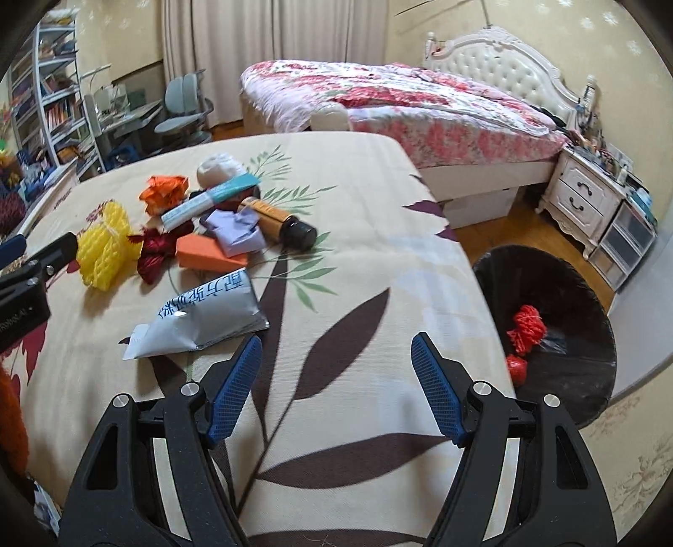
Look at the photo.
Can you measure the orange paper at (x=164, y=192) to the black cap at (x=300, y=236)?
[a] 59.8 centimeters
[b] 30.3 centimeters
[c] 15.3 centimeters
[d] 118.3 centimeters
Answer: [c]
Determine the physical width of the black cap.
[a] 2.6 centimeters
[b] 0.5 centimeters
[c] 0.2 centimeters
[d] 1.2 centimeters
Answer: [a]
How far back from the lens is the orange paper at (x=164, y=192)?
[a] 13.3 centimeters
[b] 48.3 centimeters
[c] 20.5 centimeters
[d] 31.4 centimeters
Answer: [c]
